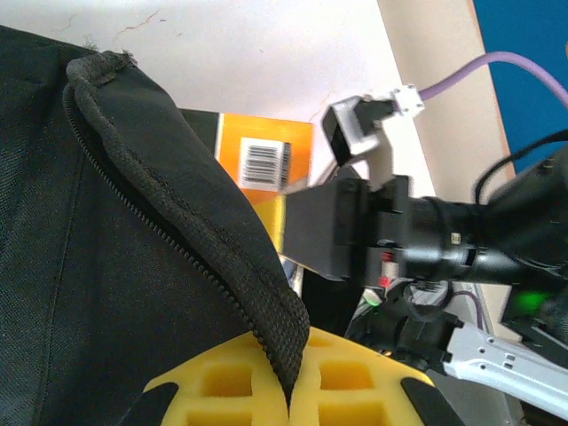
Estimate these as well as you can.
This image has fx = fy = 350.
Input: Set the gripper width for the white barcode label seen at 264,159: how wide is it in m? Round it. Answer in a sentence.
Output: My estimate is 0.03 metres.
